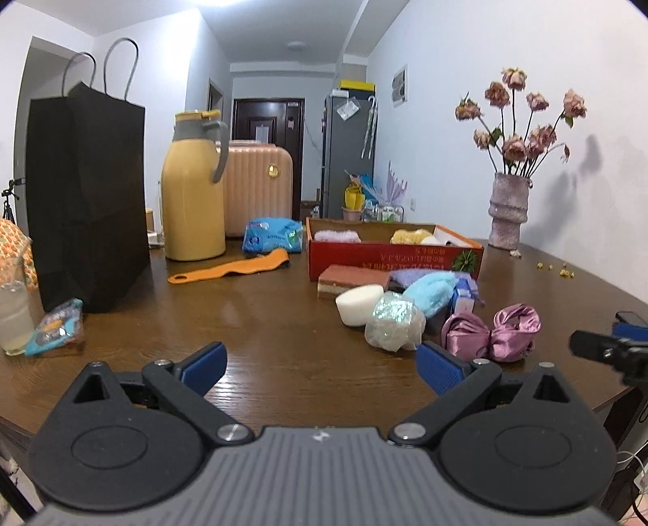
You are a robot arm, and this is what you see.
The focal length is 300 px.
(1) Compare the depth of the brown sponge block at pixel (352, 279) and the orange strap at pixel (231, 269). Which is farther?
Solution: the orange strap
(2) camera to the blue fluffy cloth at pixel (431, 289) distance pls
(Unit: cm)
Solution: 34.8 centimetres
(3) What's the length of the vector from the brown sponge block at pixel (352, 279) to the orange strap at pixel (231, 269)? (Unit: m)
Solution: 0.231 metres
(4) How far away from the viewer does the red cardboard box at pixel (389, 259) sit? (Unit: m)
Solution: 0.497 metres
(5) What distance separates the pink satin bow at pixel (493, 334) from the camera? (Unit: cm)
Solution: 27.9 centimetres
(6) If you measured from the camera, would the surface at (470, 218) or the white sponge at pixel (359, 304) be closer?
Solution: the white sponge at pixel (359, 304)
